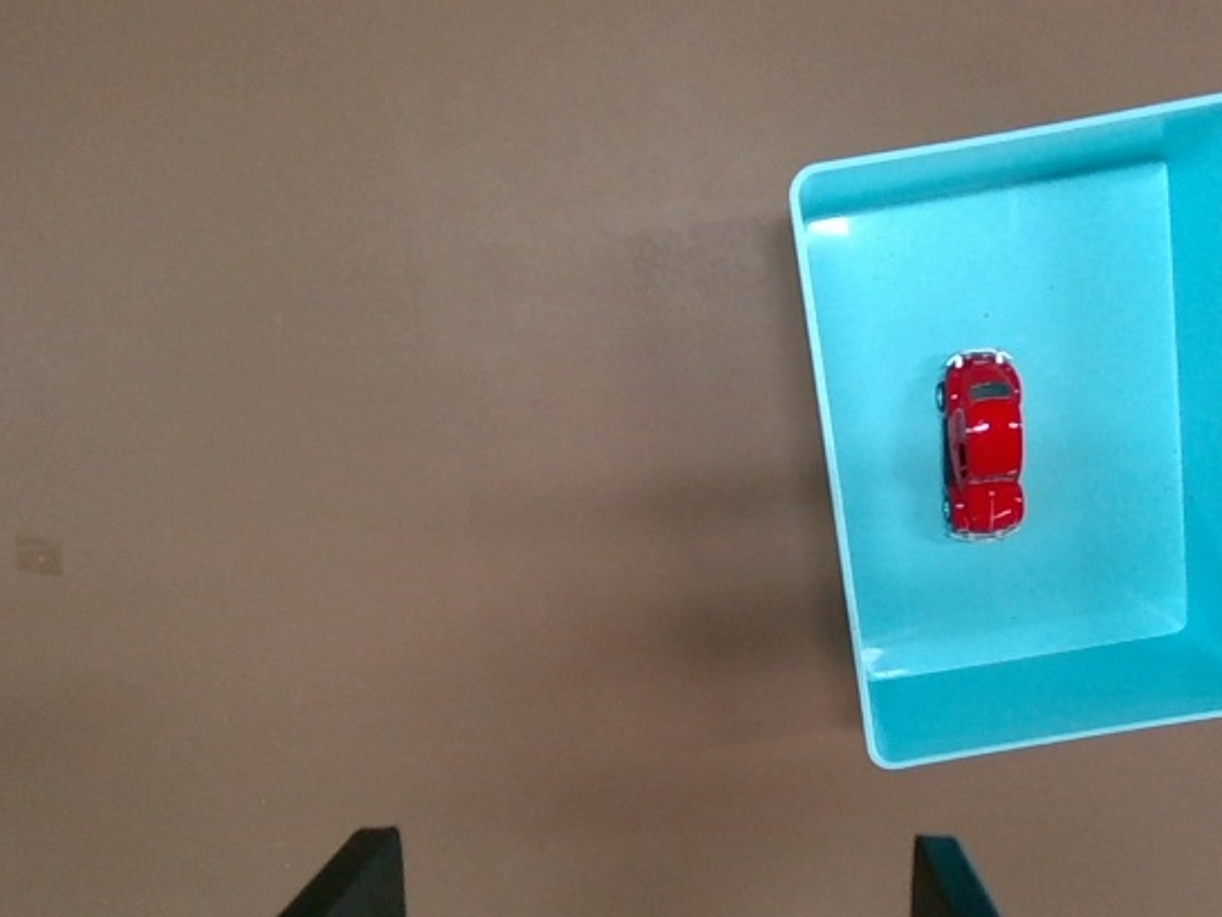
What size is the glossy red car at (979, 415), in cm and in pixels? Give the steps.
Real size ≈ 11.1 cm
Edges: (976, 350), (987, 536)
Size in pixels = √((987 − 976)² + (536 − 350)²) = 186 px
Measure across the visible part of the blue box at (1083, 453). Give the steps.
Real size ≈ 31.8 cm
Edges: (1038, 127), (1122, 727)
Size in pixels = √((1122 − 1038)² + (727 − 127)²) = 606 px
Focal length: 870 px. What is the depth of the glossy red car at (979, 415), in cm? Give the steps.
Depth = focal length × real size ÷ size in pixels = 870 × 11.1 ÷ 186 = 51.9 cm
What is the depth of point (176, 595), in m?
0.56
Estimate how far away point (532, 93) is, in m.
0.49
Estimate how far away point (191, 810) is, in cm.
59.6
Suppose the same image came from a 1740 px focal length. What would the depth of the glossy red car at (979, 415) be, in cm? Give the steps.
Depth = focal length × real size ÷ size in pixels = 1740 × 11.1 ÷ 186 = 103.8 cm
